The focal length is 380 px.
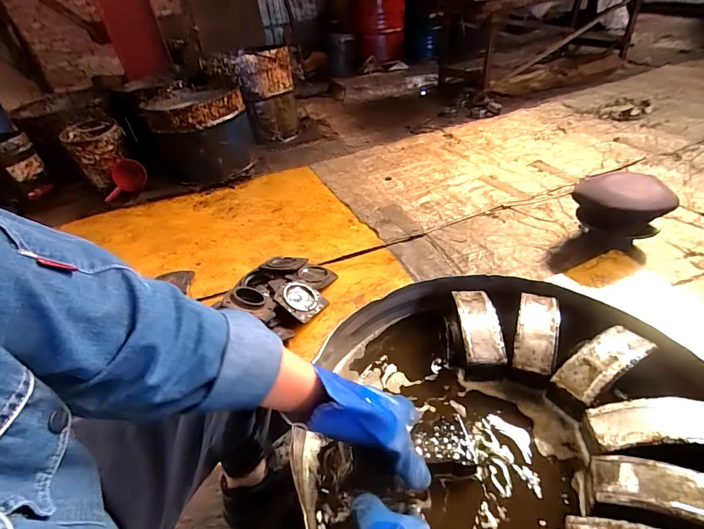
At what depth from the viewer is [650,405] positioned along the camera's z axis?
0.49m

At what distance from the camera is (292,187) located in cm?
256.3

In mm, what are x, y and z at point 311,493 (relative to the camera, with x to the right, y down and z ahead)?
(-56, 311, 502)

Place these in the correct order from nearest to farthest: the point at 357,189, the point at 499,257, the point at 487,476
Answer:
the point at 487,476 → the point at 499,257 → the point at 357,189

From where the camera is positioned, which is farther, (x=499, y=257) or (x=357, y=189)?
(x=357, y=189)

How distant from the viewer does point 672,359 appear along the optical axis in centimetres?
55.1

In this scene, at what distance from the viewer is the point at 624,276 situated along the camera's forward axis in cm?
131.8

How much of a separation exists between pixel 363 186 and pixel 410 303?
1821mm

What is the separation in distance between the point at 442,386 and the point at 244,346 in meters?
0.37

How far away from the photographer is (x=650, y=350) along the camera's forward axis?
1.839ft

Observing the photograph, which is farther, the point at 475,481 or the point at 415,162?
the point at 415,162

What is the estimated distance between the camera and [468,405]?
1.943ft

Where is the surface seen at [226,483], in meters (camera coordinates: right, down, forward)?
(-0.249, 0.434, 0.731)

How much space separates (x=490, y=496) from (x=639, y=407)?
0.23 meters

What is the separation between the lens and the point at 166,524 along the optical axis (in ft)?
1.40

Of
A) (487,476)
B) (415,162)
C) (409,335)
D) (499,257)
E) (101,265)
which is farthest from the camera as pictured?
(415,162)

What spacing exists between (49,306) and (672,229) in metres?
2.03

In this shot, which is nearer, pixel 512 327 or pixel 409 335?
pixel 512 327

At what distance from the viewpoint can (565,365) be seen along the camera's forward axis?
0.56 m

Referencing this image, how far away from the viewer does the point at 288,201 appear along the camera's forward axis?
236.2 cm

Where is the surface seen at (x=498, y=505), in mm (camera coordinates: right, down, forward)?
(189, 309, 474)

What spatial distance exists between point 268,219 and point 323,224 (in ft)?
1.19

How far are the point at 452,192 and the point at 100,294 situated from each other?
2.08 metres
